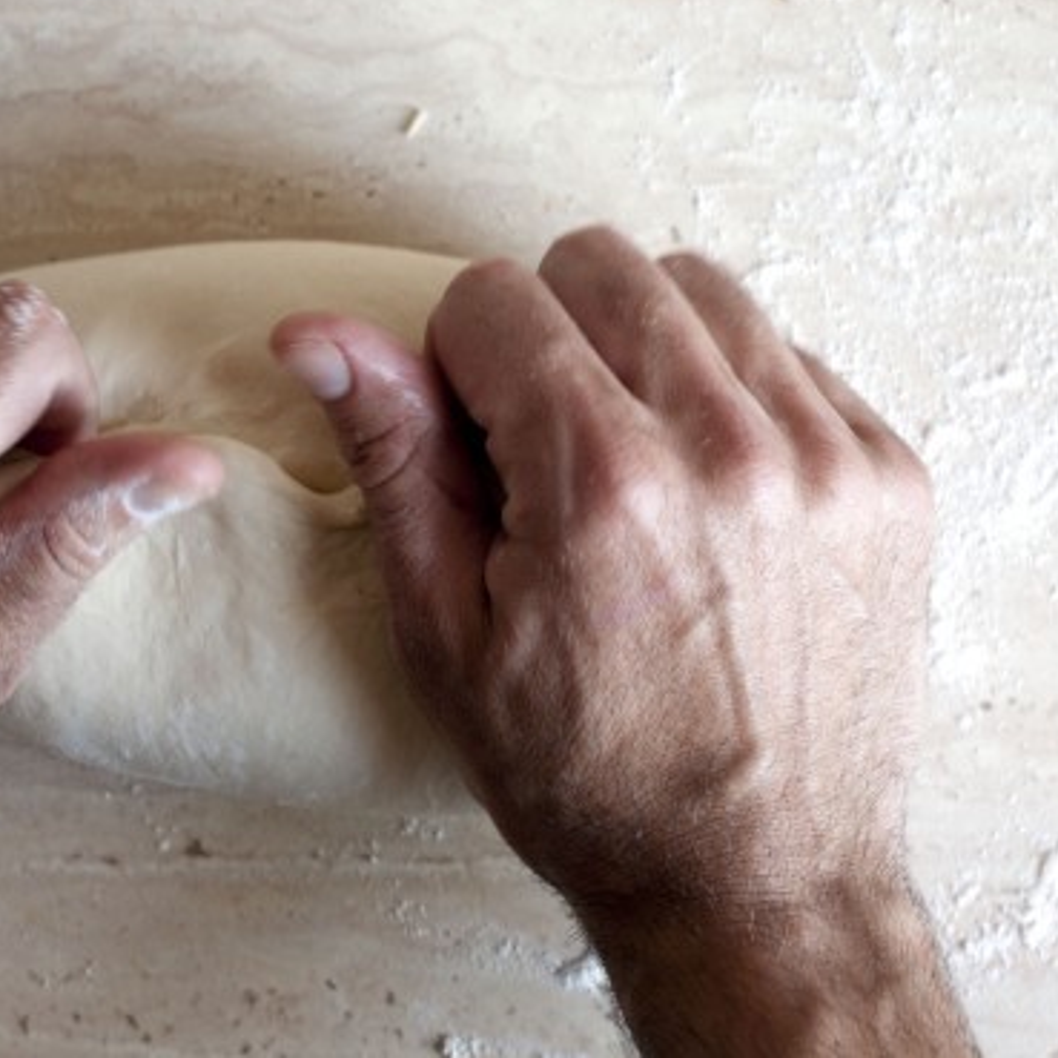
- What's the z-distance of the dough at (248, 563) from the camera? Tell me briefly.
- The camera is 0.486 meters from the dough at (248, 563).
- How far into the scene is pixel (1056, 572), counting from the camera? Tell me briefly.
- It's about 0.573 meters away.
- dist pixel (1056, 572) to the dough at (248, 563)? Tell me briefly.
- Around 0.221 meters, point to point.
- How far off is pixel (1025, 494) from whoever took this picture? Tell me briefly.
- Somewhere near 0.574 meters.
- Length of the straight line joining pixel (1025, 494) and pixel (454, 73)? Tell me briefly.
- Close to 0.179 meters.
